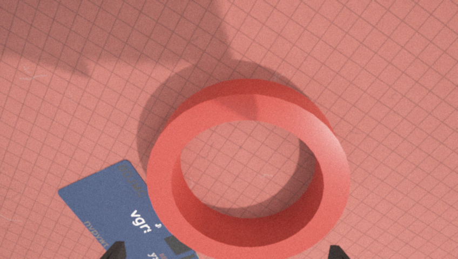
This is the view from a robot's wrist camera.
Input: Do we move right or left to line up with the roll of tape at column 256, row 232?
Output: Right.
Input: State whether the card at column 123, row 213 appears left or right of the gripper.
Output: Left.
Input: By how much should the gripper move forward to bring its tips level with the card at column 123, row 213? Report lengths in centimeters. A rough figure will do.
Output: Around 9 cm.
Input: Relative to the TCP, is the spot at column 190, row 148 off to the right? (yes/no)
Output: No.
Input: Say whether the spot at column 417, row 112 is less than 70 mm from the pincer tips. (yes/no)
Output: No.
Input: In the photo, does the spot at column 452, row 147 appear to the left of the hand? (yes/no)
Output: No.
